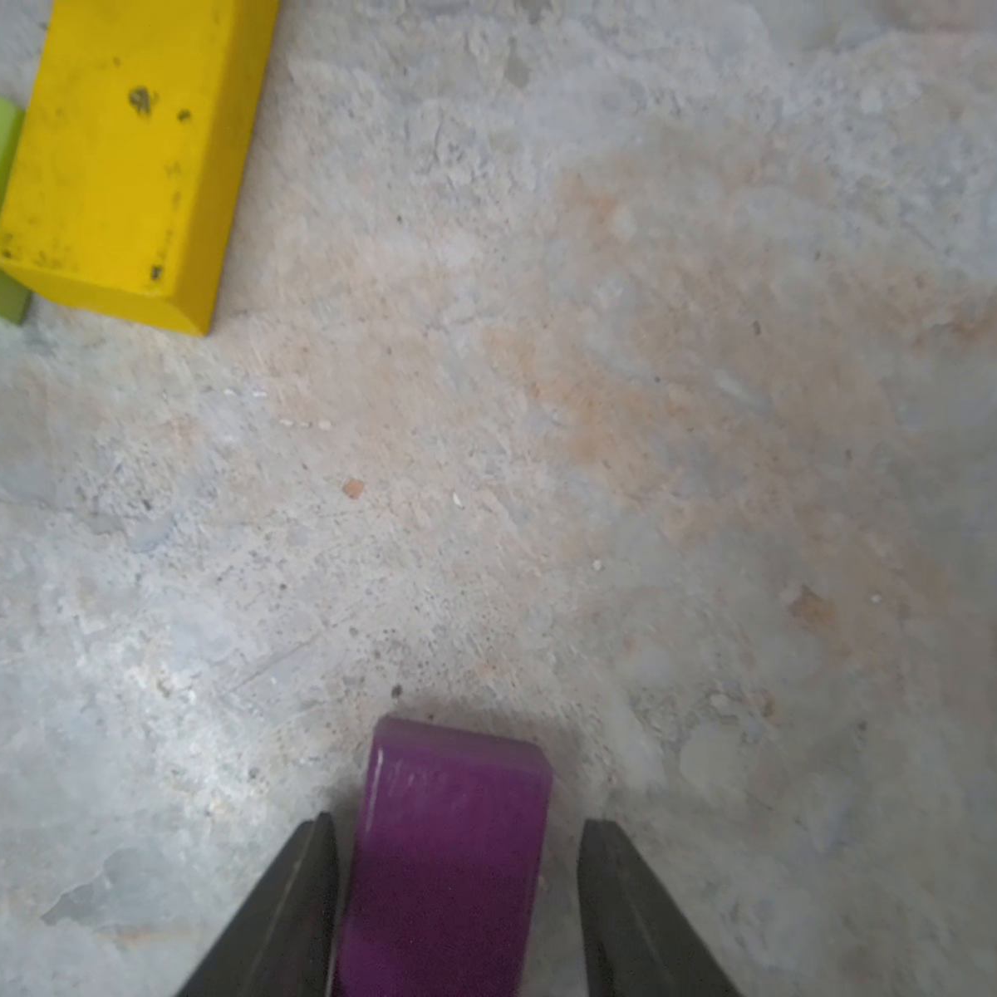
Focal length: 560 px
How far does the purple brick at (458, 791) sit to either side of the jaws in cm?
left: 0.1
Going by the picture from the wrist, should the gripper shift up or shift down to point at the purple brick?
up
